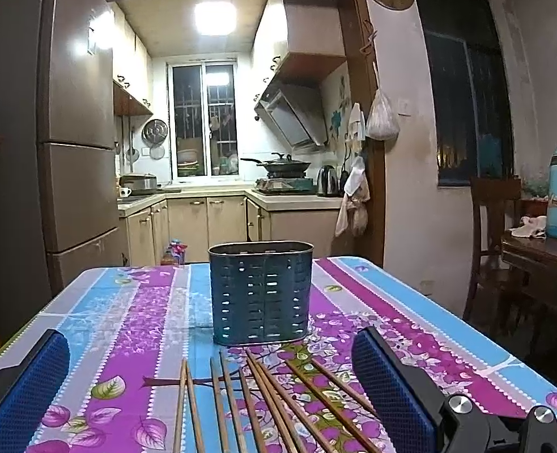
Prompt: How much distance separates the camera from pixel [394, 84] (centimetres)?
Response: Maybe 168.6 centimetres.

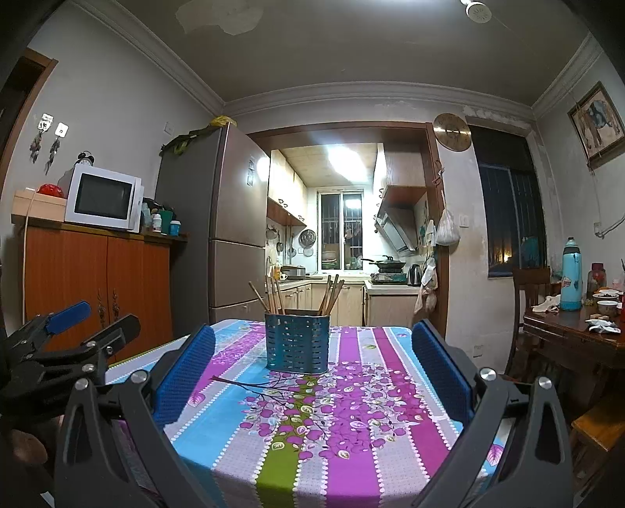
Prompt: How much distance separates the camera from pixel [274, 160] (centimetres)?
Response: Maybe 243.3 centimetres.

